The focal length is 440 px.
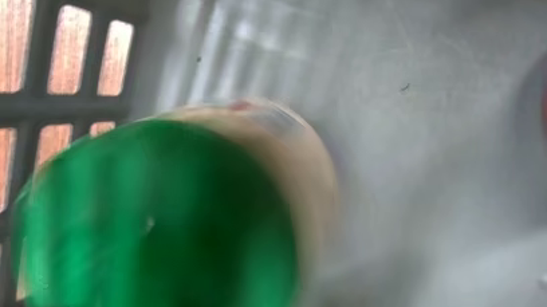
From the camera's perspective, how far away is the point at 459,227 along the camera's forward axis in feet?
0.546

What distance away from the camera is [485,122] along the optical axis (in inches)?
6.35

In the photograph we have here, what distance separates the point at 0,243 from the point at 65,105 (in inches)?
1.80

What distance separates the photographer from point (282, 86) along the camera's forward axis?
0.566ft

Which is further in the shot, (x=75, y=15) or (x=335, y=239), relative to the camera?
(x=335, y=239)

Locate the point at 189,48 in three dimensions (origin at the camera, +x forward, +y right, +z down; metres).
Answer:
(0.176, -0.033, -0.041)

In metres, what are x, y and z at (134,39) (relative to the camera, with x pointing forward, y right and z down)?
(0.171, -0.052, -0.043)

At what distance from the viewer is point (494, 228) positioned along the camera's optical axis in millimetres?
164

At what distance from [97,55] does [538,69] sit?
15.7 cm

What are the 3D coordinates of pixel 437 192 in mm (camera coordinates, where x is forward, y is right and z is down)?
(166, 64, 15)

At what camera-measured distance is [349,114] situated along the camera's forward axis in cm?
16.9

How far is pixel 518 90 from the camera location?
0.519 ft

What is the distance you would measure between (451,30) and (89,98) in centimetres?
13.2

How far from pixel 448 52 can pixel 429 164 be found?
0.042 metres

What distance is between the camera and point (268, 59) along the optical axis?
17.2cm

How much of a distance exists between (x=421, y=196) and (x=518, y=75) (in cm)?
5.6

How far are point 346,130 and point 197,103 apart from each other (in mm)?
60

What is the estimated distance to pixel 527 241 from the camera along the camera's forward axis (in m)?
0.163

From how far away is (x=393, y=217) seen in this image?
17.0 centimetres
